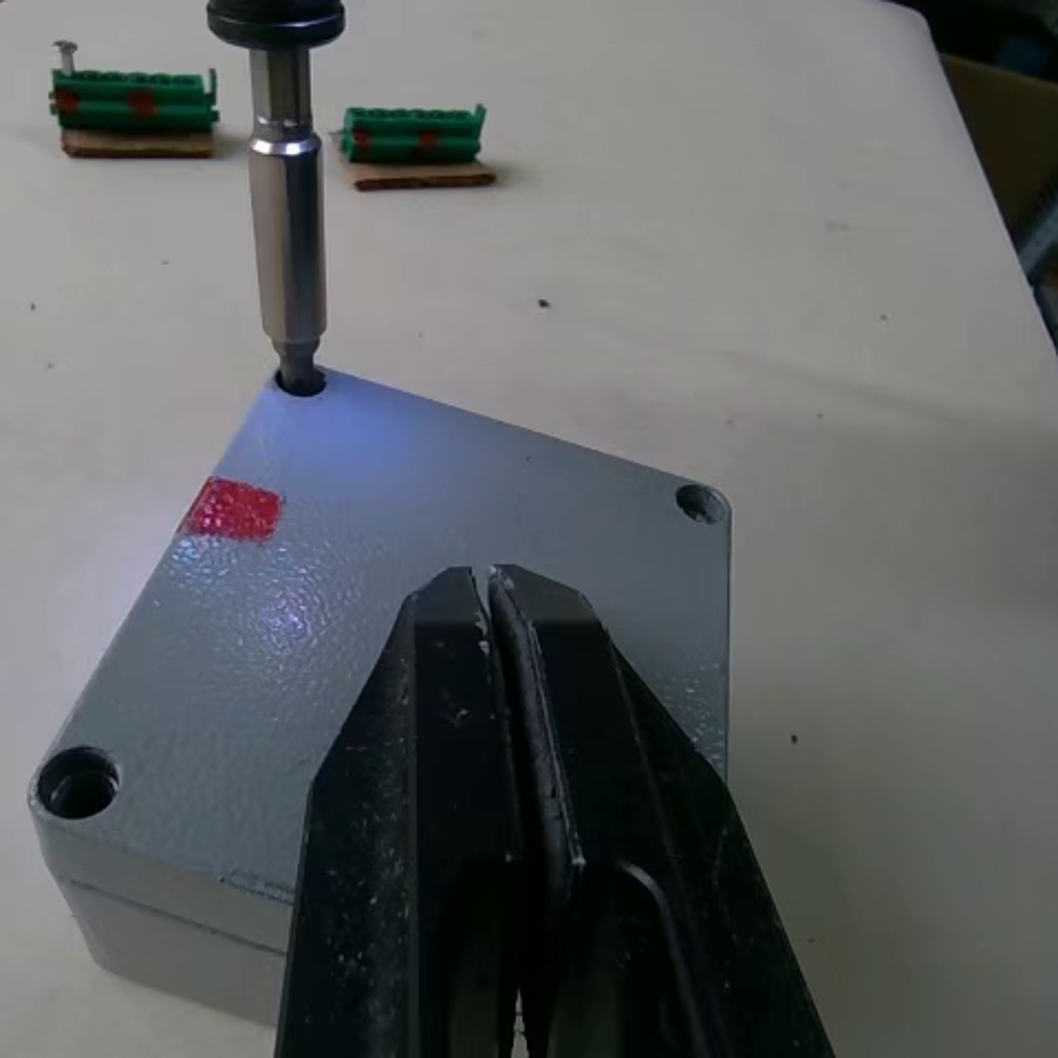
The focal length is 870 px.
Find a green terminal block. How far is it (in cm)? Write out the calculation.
Position in the image: (393, 137)
Edge pixels: (342, 137), (478, 133)
Span in the image = √((478 − 342)² + (137 − 133)²) = 136 px
Physical span ≈ 4.5 cm
Distance = focal length × physical span ÷ span in the image = 870 × 4.5 ÷ 136 = 28.8 cm
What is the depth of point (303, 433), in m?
0.13
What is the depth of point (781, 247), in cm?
29.2
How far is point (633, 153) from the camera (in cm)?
31.4
